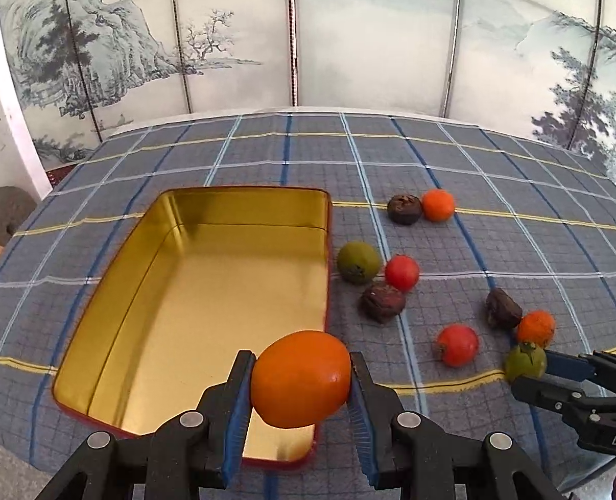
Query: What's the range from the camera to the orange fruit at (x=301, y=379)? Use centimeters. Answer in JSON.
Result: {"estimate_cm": 9.3}
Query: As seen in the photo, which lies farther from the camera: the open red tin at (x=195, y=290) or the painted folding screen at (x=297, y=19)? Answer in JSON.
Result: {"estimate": "painted folding screen"}
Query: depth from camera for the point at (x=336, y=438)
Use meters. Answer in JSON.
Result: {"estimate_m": 0.165}
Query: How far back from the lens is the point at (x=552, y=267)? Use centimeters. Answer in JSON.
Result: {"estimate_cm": 30.0}
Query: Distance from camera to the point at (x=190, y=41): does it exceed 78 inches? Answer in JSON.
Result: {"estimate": false}
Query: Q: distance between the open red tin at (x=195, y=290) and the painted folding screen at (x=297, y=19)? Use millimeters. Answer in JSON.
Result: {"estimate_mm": 890}
